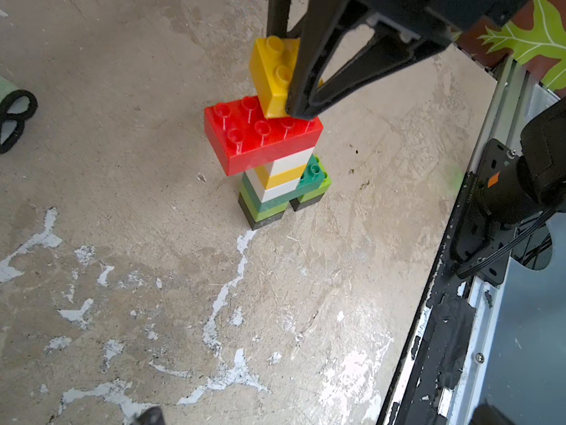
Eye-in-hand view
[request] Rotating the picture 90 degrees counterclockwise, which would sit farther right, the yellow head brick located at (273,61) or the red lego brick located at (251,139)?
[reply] The red lego brick.
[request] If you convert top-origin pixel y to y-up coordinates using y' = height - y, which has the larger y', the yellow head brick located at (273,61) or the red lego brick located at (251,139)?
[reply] The yellow head brick.
